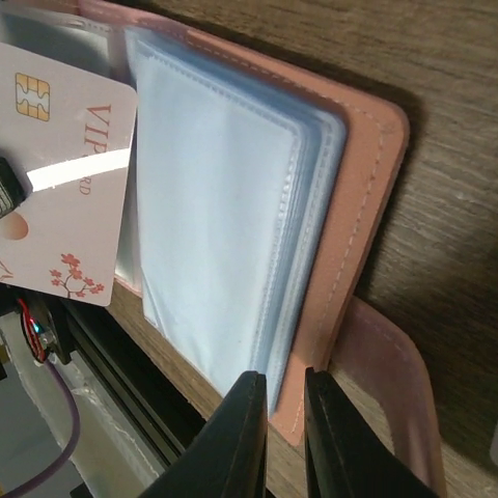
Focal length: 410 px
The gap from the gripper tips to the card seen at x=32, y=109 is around 10.1 cm.
